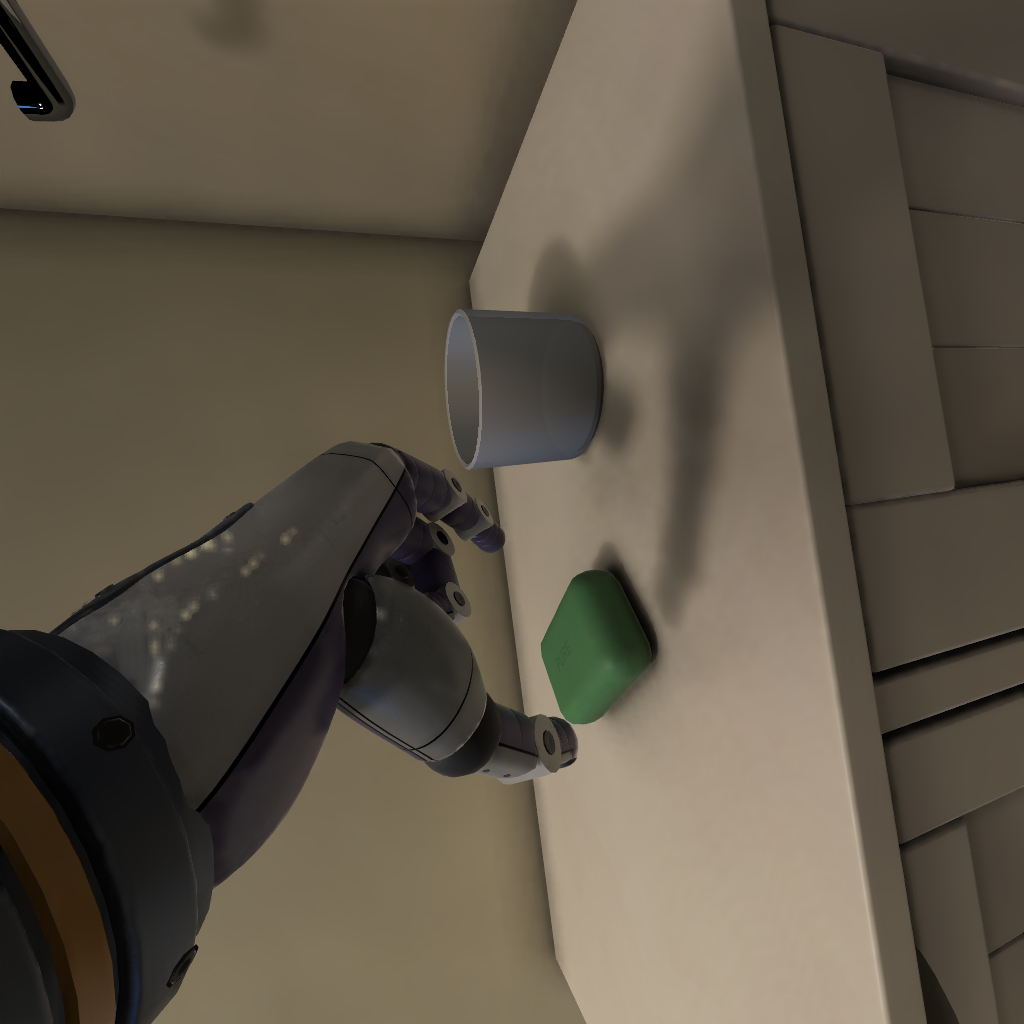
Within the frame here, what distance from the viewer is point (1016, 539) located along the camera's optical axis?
16.1cm

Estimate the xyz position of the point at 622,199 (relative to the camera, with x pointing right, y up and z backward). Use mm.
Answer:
(46, 130, -195)

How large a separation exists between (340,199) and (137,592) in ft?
1.299

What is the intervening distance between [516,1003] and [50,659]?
1.724 ft

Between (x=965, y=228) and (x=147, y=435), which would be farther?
(x=147, y=435)

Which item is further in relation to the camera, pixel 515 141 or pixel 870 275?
pixel 515 141

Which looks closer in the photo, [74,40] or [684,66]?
[684,66]

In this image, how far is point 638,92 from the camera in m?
0.178

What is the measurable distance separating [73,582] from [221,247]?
0.898ft

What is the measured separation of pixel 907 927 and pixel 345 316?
0.461 meters

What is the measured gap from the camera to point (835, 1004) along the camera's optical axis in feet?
0.456

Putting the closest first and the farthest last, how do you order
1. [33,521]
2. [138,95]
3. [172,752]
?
1. [172,752]
2. [138,95]
3. [33,521]

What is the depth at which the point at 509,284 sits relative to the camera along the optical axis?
33.1 cm

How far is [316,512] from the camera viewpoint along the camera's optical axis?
0.326 feet

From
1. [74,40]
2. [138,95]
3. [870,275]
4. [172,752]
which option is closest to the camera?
[172,752]

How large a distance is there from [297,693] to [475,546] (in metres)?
0.342

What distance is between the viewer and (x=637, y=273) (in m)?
0.191

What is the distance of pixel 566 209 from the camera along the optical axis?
0.241m

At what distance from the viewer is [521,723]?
134 mm

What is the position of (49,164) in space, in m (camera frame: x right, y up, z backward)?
(-0.298, 0.224, -0.303)

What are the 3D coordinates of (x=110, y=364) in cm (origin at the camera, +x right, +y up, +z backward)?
(-29.4, 10.8, -34.4)

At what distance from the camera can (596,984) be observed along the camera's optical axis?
0.321m

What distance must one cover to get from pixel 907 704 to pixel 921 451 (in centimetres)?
7.9
